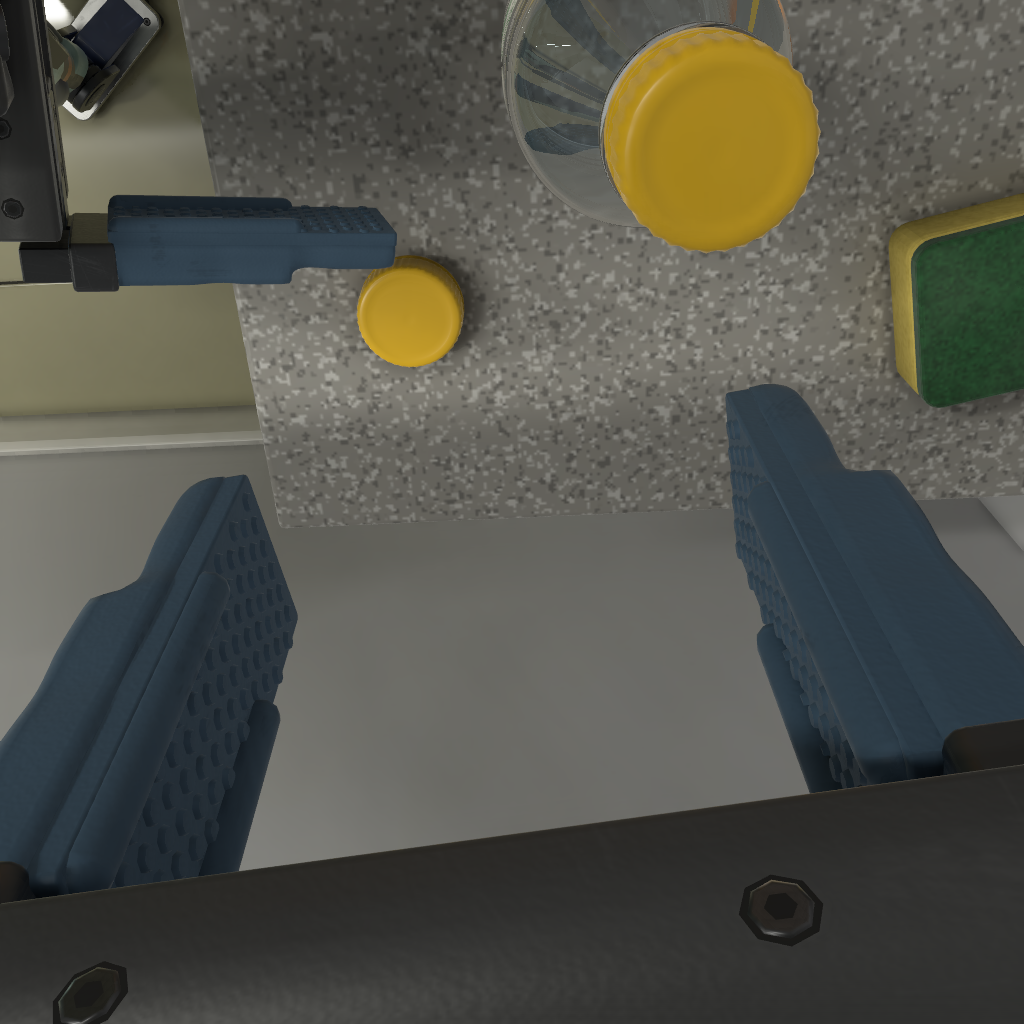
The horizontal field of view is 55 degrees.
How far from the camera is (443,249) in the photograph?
1.214ft

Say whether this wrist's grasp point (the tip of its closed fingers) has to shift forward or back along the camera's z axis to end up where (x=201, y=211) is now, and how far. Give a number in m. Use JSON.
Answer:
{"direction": "forward", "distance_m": 0.115}

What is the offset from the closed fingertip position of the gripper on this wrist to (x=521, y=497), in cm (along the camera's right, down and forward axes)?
(0.6, -0.6, 27.2)

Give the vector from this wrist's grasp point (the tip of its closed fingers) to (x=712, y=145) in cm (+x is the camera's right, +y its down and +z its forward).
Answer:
(3.2, -5.5, -0.7)

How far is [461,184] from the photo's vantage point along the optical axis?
358mm

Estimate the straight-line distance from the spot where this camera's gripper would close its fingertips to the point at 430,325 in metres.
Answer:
0.23

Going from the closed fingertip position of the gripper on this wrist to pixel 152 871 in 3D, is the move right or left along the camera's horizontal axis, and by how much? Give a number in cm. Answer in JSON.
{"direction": "left", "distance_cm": 3.5}

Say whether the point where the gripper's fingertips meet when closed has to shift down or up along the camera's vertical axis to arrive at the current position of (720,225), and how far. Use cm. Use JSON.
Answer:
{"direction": "up", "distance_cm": 4.4}

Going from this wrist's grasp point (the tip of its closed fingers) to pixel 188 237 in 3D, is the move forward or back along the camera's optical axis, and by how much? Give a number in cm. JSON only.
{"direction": "forward", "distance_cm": 10.0}

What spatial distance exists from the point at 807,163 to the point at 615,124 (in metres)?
0.03

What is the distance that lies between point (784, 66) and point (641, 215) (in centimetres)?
2.9

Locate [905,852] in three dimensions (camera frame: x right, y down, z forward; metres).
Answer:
(0.024, 0.021, 0.060)

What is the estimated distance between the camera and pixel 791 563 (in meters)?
0.11

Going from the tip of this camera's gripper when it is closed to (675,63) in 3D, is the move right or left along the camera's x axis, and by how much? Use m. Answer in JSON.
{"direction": "right", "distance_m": 0.026}

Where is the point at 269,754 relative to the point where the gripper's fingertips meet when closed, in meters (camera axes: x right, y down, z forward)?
(-0.030, 0.033, -0.022)

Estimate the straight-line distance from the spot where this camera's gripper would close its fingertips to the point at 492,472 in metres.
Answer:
0.27

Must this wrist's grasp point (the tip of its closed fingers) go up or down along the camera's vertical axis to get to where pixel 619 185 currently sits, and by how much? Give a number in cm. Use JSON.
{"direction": "up", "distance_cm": 5.0}

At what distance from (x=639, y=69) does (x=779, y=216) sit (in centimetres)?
3.1

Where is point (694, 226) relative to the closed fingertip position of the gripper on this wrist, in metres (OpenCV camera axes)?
(0.031, -0.044, -0.001)

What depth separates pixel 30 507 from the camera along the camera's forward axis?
3.900ft
